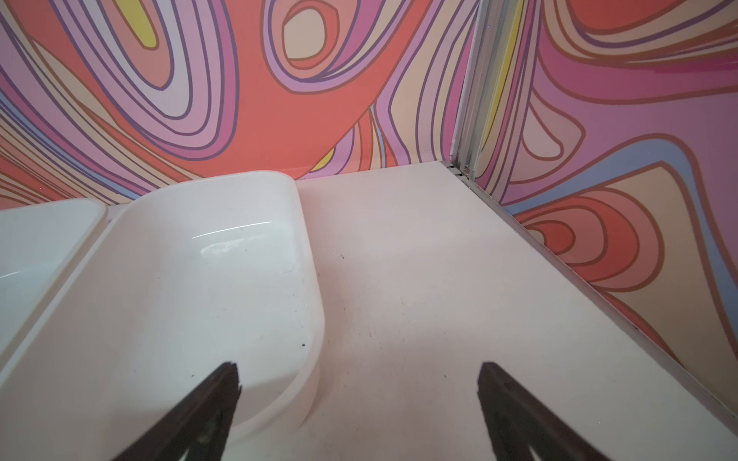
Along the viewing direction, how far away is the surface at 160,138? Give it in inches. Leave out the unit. 15.0
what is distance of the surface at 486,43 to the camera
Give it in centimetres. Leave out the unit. 37.9
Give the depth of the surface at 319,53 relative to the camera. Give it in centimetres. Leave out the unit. 36.1
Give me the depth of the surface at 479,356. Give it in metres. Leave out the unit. 0.194
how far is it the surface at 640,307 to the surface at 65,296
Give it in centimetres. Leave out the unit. 48.1
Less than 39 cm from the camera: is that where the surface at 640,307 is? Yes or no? Yes.
